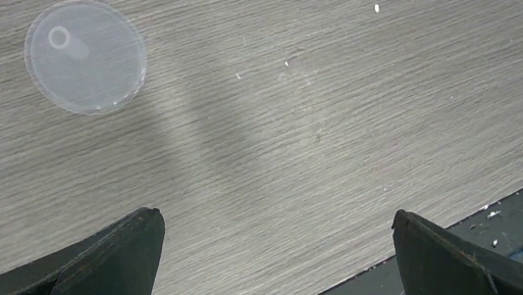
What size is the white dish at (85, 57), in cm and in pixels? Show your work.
True size: about 6.4 cm
Opposite edges: (86, 0), (86, 114)
Apparent size = 114 - 0 = 114 px
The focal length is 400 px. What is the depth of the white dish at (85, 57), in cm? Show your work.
Distance from the camera = focal length * true size / apparent size = 400 * 6.4 / 114 = 22.5 cm
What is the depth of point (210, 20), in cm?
24.8
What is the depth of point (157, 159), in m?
0.251
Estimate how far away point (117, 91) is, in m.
0.236
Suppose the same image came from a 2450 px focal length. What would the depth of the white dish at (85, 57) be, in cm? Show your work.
Distance from the camera = focal length * true size / apparent size = 2450 * 6.4 / 114 = 137.5 cm
